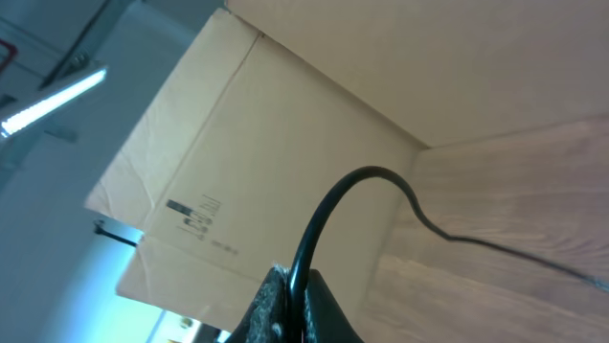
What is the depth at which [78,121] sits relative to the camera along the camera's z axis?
3.091 m

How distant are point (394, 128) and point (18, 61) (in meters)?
3.382

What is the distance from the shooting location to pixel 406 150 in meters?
1.093

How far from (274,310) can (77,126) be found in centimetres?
382.2

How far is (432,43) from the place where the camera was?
62.8 centimetres

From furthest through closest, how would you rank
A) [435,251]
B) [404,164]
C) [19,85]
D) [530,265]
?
[19,85] > [404,164] > [435,251] > [530,265]

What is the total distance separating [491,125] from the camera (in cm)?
79.0

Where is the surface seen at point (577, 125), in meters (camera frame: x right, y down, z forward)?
(0.565, -0.094, 0.640)

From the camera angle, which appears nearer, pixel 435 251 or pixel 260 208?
pixel 435 251

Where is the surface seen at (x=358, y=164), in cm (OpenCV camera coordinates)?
(17.7, -2.4, 102.2)

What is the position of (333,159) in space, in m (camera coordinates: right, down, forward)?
(0.093, -0.038, 0.991)

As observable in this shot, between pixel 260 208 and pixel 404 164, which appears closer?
pixel 260 208

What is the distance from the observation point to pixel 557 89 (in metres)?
0.599

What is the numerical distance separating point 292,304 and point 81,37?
370.4 centimetres

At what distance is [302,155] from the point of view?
0.956 meters

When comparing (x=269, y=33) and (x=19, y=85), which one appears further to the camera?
(x=19, y=85)

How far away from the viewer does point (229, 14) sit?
91.7 cm

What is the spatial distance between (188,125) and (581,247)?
2.926ft

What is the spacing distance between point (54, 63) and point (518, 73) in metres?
3.582

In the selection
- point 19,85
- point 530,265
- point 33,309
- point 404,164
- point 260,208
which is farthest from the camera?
point 33,309

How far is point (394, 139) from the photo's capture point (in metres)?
1.081

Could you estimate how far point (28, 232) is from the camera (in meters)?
2.891

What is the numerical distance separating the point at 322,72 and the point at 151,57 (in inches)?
123.59
